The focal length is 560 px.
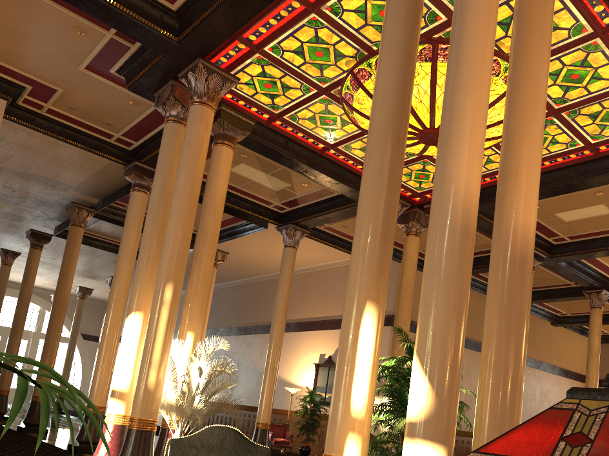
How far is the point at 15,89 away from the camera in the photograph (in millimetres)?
10734

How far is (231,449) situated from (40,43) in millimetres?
8376

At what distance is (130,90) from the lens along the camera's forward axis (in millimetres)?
9653

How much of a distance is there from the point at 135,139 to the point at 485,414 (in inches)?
385

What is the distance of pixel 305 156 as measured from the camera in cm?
1112

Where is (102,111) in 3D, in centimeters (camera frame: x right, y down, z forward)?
(-367, -205, 1116)

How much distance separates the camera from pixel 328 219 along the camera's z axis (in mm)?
13745

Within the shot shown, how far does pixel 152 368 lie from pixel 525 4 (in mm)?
5814

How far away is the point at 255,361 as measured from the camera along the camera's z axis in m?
20.4

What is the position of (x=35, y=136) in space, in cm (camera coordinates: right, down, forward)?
(-565, -185, 1293)

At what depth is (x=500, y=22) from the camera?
7.24 meters

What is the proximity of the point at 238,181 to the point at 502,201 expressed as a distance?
9150 millimetres

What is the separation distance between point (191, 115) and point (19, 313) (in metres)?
12.5

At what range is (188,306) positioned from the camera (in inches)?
345

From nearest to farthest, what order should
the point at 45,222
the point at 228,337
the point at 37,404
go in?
1. the point at 37,404
2. the point at 45,222
3. the point at 228,337

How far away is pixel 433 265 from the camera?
155 inches

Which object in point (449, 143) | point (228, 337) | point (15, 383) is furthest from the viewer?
point (15, 383)

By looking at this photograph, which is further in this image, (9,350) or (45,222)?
(45,222)

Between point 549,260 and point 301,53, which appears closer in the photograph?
point 301,53

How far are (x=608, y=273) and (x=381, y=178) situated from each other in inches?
525

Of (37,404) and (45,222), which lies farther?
(45,222)

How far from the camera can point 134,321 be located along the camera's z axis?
8164 mm

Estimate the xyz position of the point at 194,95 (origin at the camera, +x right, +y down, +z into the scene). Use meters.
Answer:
(-1.56, -1.82, 8.58)
